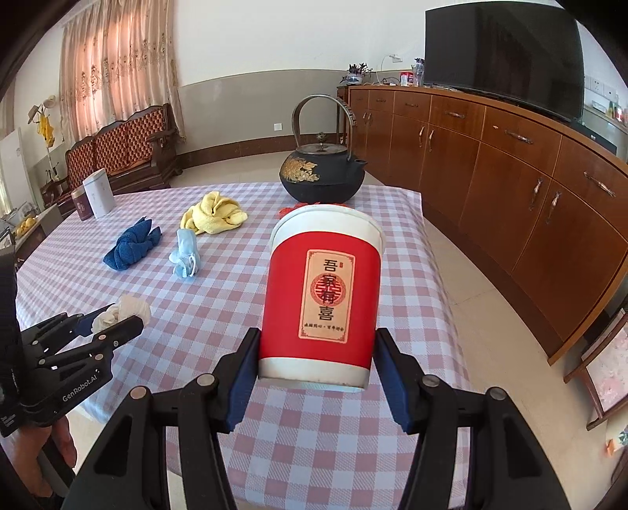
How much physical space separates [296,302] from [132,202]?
68.1 centimetres

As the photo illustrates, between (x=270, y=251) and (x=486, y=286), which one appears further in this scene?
(x=486, y=286)

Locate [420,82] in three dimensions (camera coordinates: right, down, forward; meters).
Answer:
(0.757, -1.375, 1.241)

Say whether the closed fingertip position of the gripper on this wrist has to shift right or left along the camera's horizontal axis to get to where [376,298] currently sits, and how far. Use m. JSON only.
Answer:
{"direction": "right", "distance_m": 0.026}

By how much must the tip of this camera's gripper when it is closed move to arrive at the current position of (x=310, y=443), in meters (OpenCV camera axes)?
(-0.006, 0.086, 0.009)

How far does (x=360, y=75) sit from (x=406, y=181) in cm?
149.2

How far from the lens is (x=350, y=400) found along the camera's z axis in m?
0.164

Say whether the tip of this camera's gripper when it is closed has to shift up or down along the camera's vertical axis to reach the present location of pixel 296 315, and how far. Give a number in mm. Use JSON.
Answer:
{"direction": "up", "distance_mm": 19}

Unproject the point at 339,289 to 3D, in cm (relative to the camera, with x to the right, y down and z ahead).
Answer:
(0.9, 0.8, 9.8)

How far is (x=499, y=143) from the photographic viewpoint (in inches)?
25.71

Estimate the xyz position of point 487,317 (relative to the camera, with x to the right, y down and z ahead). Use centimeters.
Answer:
(66.0, 18.2, 75.1)

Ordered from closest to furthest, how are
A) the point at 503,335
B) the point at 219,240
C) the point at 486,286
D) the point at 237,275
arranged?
the point at 237,275, the point at 219,240, the point at 503,335, the point at 486,286

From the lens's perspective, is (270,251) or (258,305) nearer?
(258,305)

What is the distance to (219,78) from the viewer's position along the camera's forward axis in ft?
5.729

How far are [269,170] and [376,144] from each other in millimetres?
958

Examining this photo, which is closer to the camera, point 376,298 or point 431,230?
point 376,298

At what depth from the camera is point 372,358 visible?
0.344 feet

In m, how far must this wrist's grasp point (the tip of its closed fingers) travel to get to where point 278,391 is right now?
0.079

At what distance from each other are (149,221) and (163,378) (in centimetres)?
26.5

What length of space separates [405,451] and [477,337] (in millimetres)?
761

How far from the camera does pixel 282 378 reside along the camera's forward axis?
8.6 centimetres

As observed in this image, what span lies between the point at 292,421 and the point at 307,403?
0.74 inches

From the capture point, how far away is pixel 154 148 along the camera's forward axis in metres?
1.564

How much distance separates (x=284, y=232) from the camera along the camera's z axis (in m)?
0.115

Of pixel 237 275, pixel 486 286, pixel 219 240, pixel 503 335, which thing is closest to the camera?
pixel 237 275

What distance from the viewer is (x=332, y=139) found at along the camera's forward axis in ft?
8.201

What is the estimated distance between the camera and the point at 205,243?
332 mm
